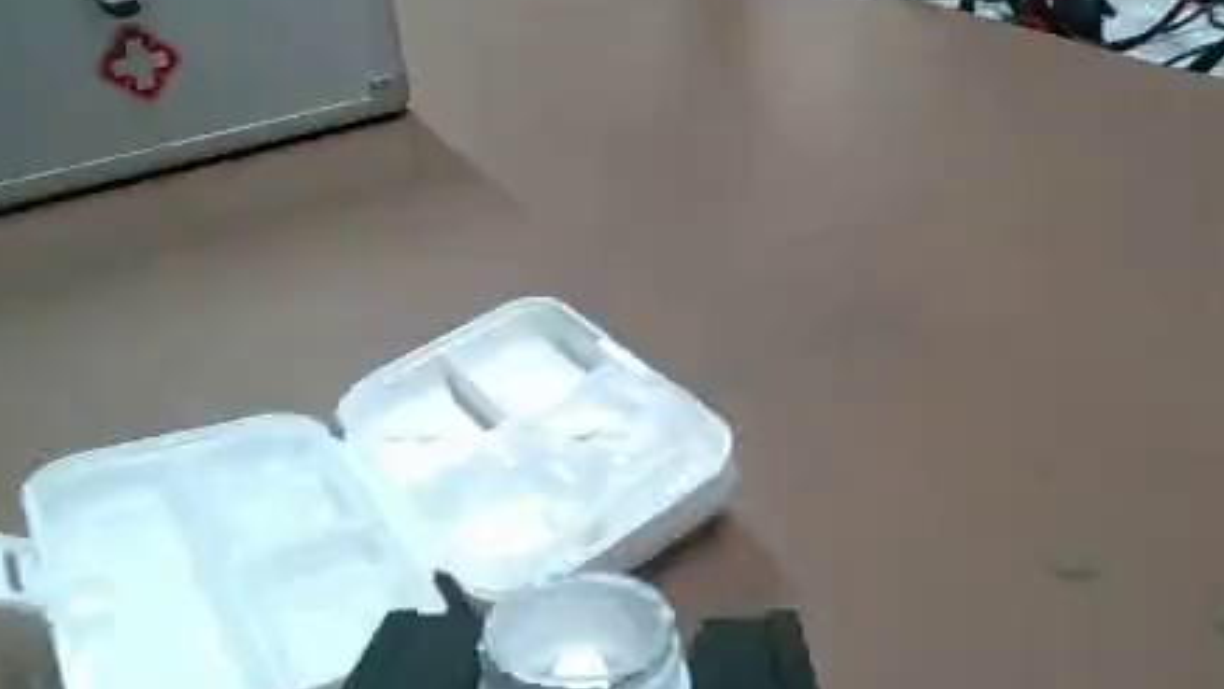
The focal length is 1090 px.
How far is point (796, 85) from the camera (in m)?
0.571
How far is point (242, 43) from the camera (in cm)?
50.6
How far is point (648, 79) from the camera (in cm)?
59.7
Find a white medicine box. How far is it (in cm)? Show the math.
Location: (214, 572)
Edge pixels: (54, 644), (707, 407)
Span in pixels = √((707 - 54)² + (644 - 407)²) = 695 px
True span ≈ 15.2 cm
Depth = focal length · true span / span in pixels = 1090 · 15.2 / 695 = 23.8 cm
